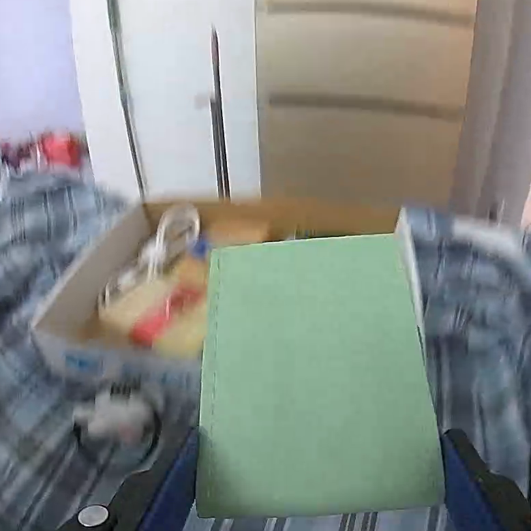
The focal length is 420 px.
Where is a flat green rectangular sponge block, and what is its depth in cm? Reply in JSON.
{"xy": [317, 375], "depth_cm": 12.5}
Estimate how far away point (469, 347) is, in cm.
28.0
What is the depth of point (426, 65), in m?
0.82
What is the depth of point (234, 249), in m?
0.15
